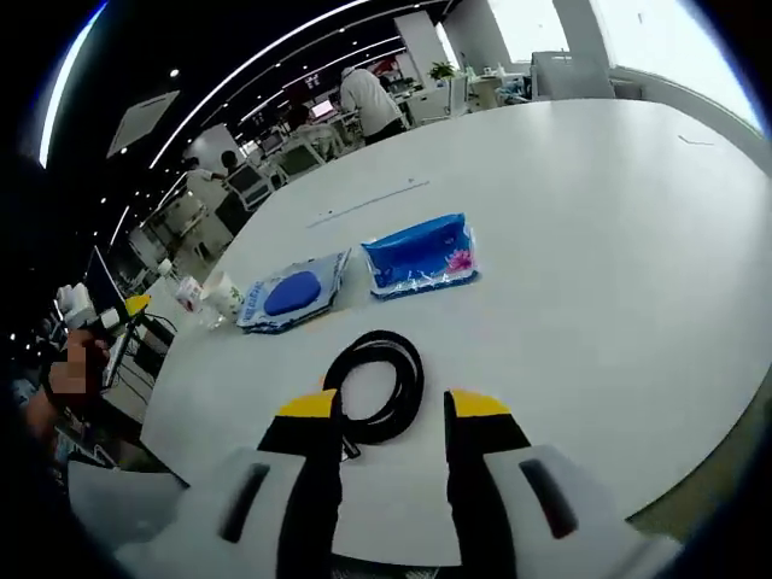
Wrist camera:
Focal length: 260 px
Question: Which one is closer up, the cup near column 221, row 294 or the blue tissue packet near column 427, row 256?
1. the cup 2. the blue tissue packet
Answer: 2.

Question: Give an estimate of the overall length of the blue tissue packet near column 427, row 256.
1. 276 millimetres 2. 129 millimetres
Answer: 2.

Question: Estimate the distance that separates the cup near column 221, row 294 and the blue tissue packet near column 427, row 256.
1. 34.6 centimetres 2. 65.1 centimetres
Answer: 1.

